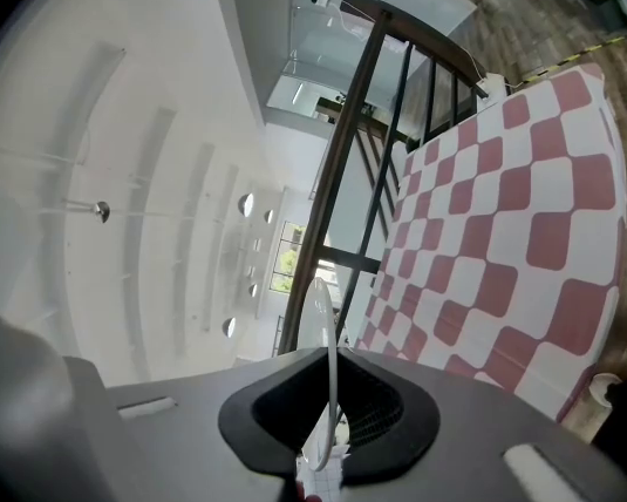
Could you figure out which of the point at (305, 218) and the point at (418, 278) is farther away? The point at (305, 218)
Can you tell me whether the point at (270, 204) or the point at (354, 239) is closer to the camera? The point at (354, 239)
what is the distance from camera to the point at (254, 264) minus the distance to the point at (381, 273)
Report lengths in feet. Approximately 18 ft
